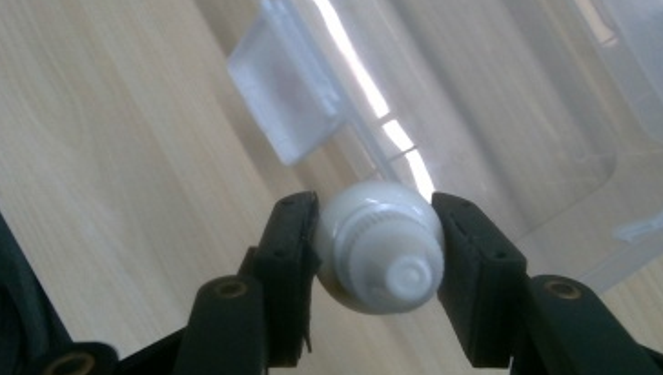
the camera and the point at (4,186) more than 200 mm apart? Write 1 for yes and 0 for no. 1
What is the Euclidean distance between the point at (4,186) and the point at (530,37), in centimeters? 37.9 cm
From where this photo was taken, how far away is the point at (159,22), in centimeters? 27.4 cm
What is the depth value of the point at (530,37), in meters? 0.291 m
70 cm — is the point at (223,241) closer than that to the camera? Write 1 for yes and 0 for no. 1
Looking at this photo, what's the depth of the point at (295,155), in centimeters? 21.5 cm
